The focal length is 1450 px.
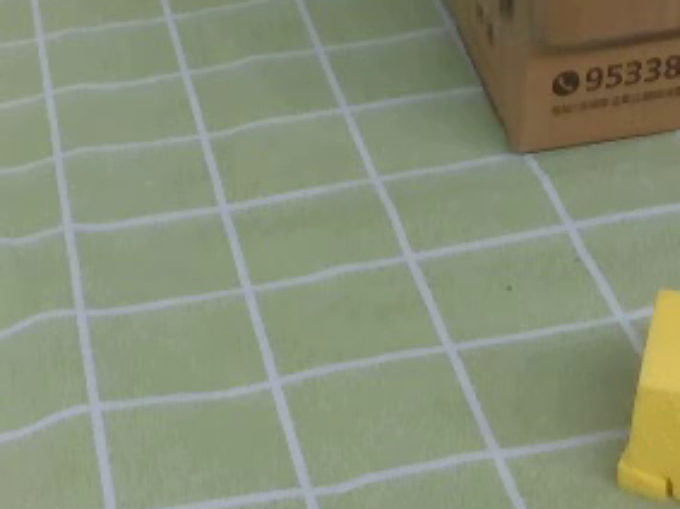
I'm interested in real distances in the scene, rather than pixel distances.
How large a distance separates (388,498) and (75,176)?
0.175m

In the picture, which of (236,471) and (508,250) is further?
(508,250)

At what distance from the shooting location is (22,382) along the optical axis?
40.3 cm

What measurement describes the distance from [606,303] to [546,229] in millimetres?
38

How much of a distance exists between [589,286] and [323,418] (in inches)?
3.62

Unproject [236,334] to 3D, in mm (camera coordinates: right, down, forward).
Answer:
(-30, 23, 415)

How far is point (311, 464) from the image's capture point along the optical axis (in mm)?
375

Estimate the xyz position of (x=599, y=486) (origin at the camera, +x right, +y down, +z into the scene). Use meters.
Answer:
(0.065, 0.058, 0.366)

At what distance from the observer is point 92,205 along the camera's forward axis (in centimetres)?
46.5

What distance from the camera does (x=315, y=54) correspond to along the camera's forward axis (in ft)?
1.737

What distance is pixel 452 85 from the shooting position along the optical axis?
508mm

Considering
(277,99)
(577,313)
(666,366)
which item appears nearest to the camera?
(666,366)

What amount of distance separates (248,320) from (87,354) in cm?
4.7

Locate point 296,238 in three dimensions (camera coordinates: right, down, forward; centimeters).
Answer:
(-1.3, -0.5, 44.8)

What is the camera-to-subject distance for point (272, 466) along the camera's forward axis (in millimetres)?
374

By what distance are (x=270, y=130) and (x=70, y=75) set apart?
0.278 ft

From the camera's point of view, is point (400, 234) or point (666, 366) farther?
point (400, 234)

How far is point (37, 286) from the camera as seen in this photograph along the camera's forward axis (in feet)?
1.429

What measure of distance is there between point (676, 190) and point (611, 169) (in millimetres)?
22

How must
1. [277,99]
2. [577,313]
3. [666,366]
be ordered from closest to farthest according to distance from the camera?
[666,366], [577,313], [277,99]

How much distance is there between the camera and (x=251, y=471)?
373mm

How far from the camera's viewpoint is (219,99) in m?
0.510
